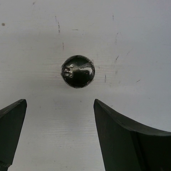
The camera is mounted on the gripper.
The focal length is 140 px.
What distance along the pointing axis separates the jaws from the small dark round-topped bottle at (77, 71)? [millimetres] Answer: Around 40mm.
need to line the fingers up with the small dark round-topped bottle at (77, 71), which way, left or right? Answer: Right.
